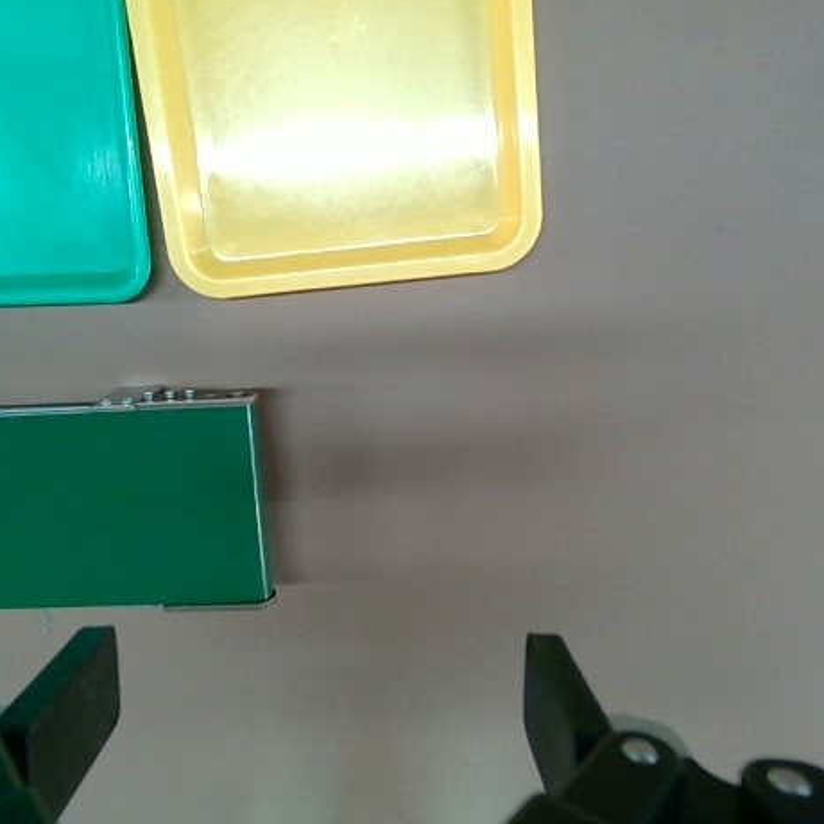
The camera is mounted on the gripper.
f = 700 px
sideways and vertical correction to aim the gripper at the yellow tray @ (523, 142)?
Right by 4.6in and up by 7.8in
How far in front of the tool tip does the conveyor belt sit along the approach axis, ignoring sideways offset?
12.9in
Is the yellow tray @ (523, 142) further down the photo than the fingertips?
No
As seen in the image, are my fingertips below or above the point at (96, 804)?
Above
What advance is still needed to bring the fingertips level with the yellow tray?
13.2in
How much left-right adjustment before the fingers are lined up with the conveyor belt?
Left by 9.7in
